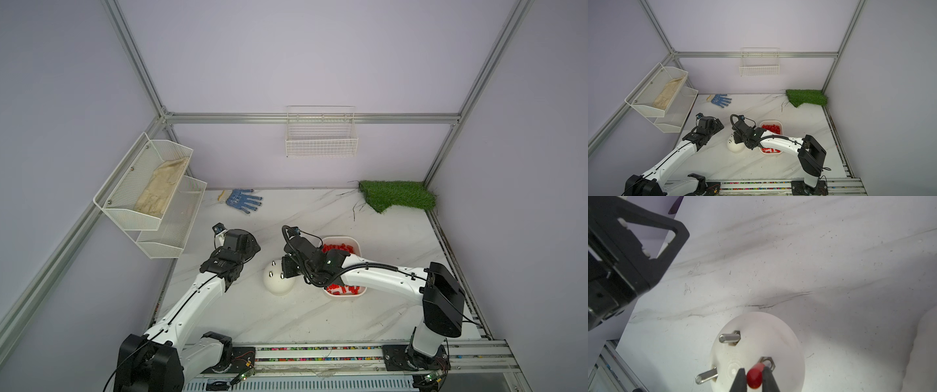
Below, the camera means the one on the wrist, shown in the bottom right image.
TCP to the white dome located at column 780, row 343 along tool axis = 4 cm
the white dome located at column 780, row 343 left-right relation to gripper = right
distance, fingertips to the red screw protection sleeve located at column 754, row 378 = 1 cm
